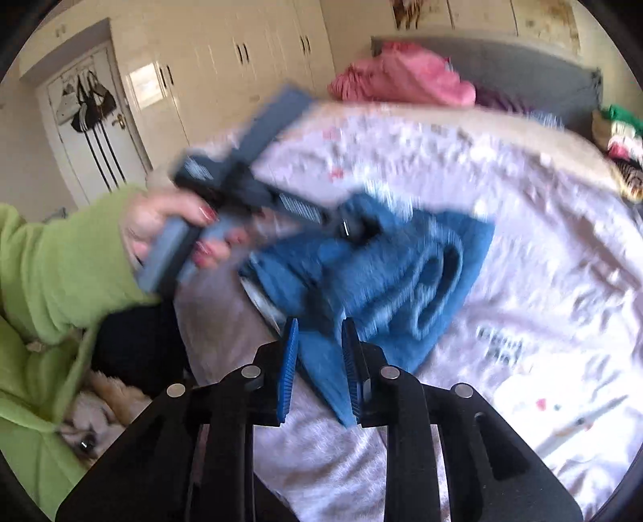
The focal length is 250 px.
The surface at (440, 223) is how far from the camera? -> 223 mm
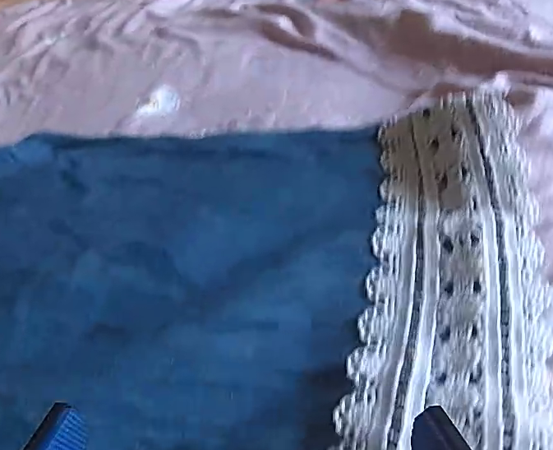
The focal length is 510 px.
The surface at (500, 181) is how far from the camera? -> 192 mm
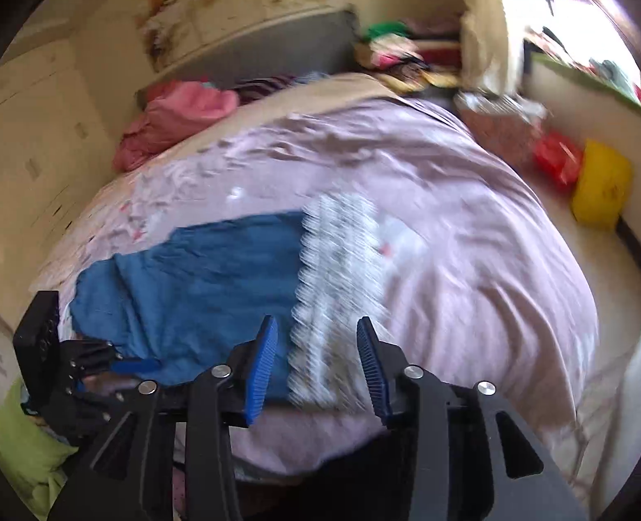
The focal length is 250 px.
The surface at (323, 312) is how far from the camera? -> 207 mm
